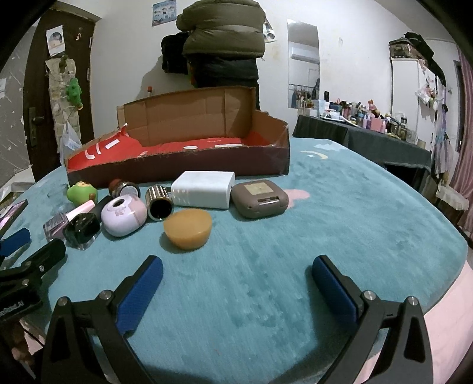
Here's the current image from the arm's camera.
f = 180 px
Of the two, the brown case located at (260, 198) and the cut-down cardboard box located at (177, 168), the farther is the cut-down cardboard box.
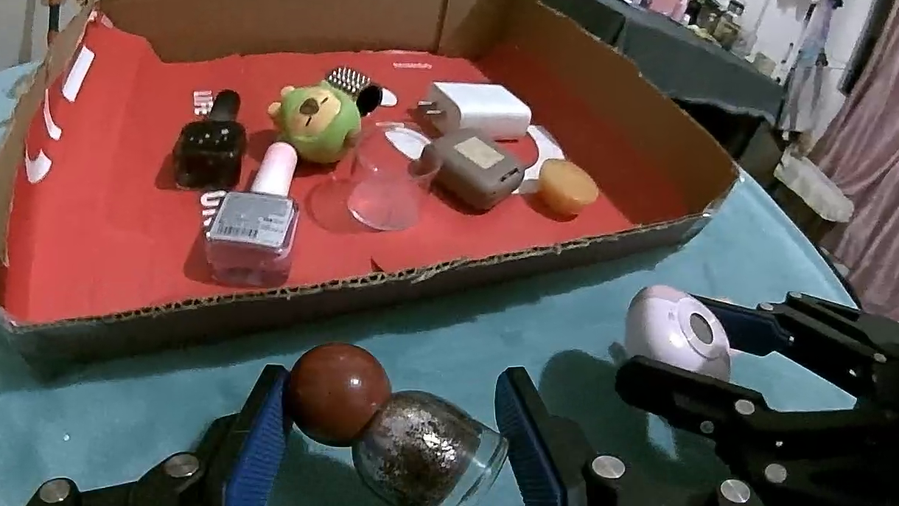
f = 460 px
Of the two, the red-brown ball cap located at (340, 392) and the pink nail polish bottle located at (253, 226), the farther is the pink nail polish bottle.
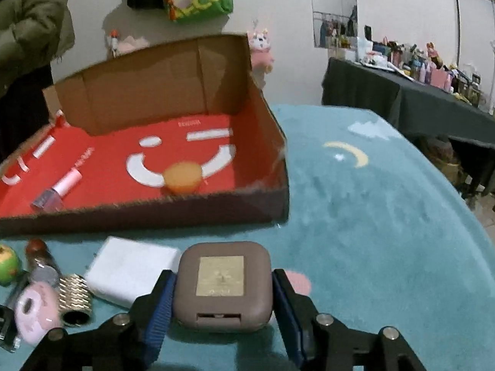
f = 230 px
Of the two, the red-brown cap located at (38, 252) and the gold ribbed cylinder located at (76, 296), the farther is the red-brown cap.
